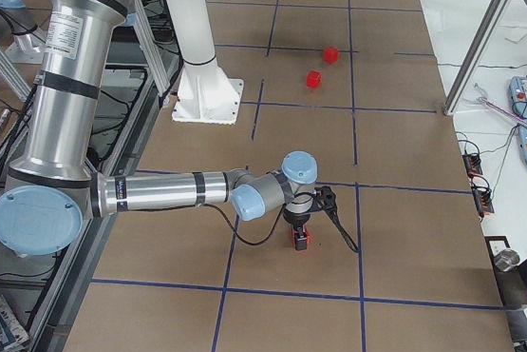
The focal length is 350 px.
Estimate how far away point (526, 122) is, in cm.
151.7
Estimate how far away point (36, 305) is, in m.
1.710
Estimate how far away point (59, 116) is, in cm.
54.5
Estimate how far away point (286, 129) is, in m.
1.397
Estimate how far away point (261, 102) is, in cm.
149.0
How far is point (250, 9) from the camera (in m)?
1.910
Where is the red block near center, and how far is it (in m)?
(313, 78), 1.518 m
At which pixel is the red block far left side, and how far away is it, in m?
(330, 53), 1.621 m
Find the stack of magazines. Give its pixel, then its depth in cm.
(8, 341), 152.3 cm
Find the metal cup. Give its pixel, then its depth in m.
(505, 260), 1.085 m
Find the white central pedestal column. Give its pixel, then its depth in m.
(205, 94), 1.376 m
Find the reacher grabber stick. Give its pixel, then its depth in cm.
(483, 99), 164.1 cm
